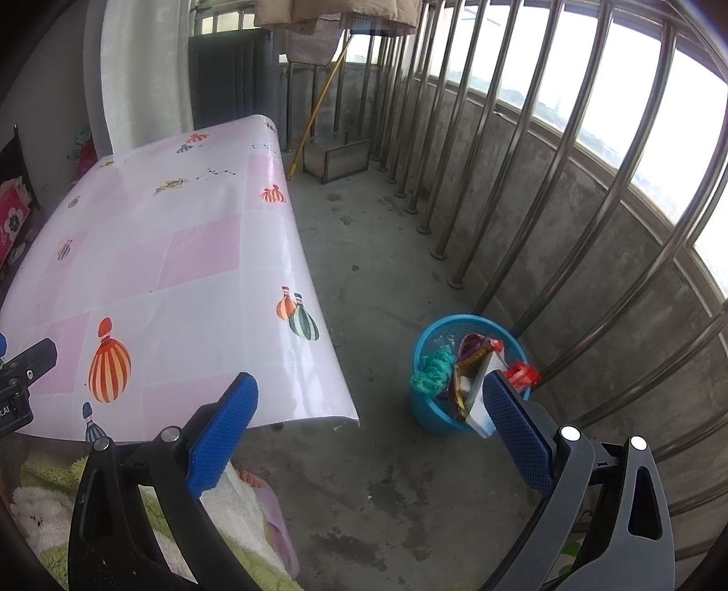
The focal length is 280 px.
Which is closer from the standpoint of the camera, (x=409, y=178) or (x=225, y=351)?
(x=225, y=351)

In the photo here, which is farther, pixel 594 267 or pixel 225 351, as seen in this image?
pixel 594 267

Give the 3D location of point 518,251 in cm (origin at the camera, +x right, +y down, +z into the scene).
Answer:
(34.3, -10.7, 58.5)

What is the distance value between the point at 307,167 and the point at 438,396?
4.059 ft

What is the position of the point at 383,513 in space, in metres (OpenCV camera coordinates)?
(0.022, 0.446, 0.449)

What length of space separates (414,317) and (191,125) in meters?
1.072

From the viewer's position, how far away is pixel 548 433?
0.201ft

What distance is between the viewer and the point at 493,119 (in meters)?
0.670

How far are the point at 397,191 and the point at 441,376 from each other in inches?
39.59

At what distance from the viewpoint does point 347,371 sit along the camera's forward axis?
2.159 feet

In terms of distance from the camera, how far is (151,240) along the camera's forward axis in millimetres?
244

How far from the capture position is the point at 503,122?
0.643 m

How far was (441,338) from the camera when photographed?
533mm

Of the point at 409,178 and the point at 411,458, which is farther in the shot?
the point at 409,178

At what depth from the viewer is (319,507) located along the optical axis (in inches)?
17.38

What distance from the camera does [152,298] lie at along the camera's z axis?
19.7 cm

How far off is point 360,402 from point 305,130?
1.223m

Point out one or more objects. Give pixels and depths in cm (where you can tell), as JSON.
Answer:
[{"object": "blue bin", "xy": [426, 416]}, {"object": "red wrapper", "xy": [521, 373], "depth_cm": 42.8}, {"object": "broom handle", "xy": [319, 105], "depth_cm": 108.3}]
